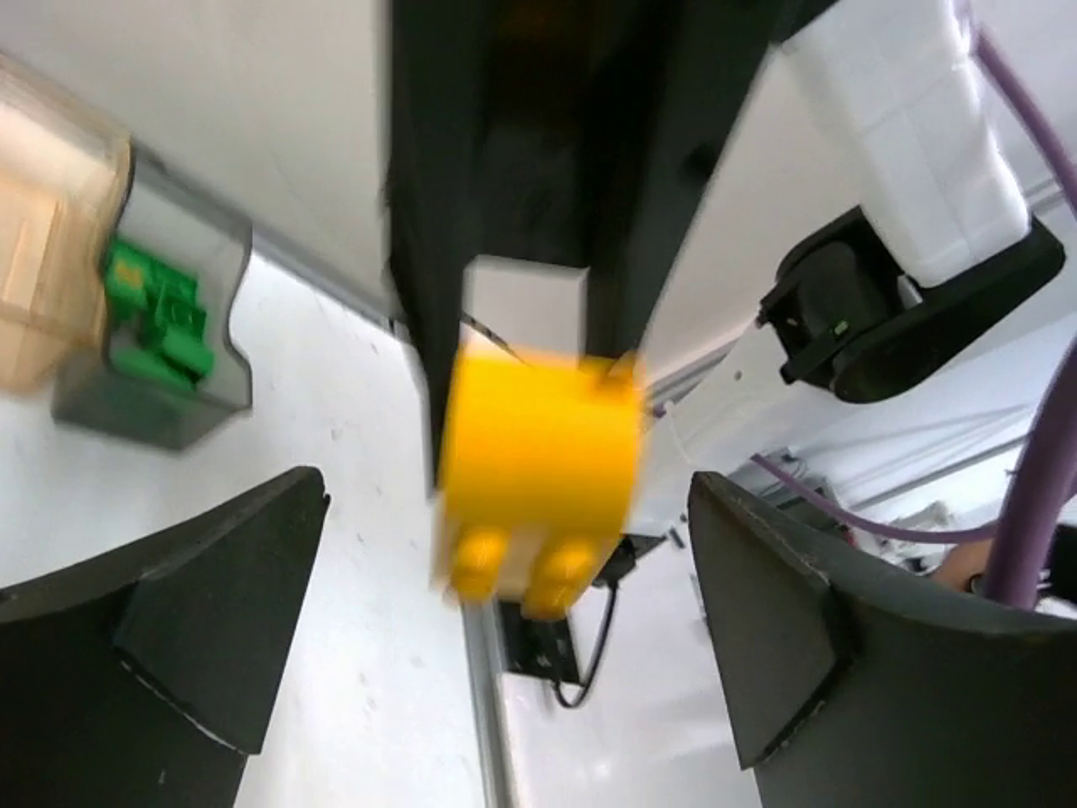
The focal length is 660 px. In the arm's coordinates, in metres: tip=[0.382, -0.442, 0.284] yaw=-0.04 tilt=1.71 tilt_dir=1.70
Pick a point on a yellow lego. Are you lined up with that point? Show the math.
Yellow lego: at (544, 430)
Where the gripper would land if lowered straight down: left of the image
Error right in the image ≈ -0.021 m, ignoring height (the point only appears right of the landing spot because of the viewpoint)
Error up in the image ≈ -0.023 m
Image right, in the arm's axes = (cos(yaw), sin(yaw)) = (cos(-0.04), sin(-0.04)) = (0.999, -0.040)
Image up, in the arm's axes = (-sin(yaw), cos(yaw)) = (0.040, 0.999)
Move = error right × image right + error up × image up = -0.021 × (0.999, -0.040) + (-0.023) × (0.040, 0.999) = (-0.022, -0.022) m
Goal = tip + move = (0.382, -0.442) + (-0.022, -0.022) = (0.360, -0.464) m
Distance to move = √((-0.022)² + (-0.022)²) = 0.031 m
Lined up (within 0.02 m)? 0.031 ≥ 0.02, so no
